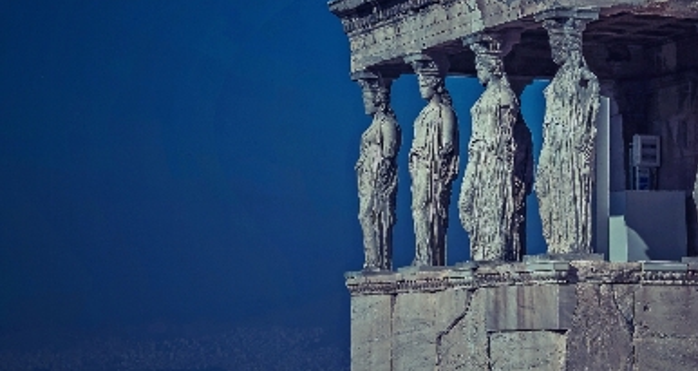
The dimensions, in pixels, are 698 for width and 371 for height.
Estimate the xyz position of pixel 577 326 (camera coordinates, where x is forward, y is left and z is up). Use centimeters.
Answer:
(1702, -170, -105)

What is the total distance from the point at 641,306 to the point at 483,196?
1.88m

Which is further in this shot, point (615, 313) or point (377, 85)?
point (377, 85)

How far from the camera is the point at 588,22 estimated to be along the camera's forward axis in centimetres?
1797

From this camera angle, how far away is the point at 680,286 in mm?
17276

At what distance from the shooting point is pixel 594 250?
57.1 ft

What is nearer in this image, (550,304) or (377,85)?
(550,304)

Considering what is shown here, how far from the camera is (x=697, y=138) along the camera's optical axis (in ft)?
66.5

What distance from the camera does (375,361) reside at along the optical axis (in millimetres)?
19963

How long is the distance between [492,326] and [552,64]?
3.74m

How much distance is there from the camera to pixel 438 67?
768 inches

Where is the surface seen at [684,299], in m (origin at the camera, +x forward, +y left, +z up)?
(17.29, -2.53, -0.86)

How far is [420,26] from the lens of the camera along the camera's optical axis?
1936 cm

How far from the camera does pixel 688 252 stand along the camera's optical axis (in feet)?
66.1

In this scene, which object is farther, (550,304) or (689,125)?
(689,125)

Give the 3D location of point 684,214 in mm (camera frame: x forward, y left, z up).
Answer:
(19597, -2873, -249)

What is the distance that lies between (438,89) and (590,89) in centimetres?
243

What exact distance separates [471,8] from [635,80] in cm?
301

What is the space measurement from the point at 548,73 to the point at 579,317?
4.28 m

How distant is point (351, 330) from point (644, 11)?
184 inches

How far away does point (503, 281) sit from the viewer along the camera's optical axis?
17.6 meters
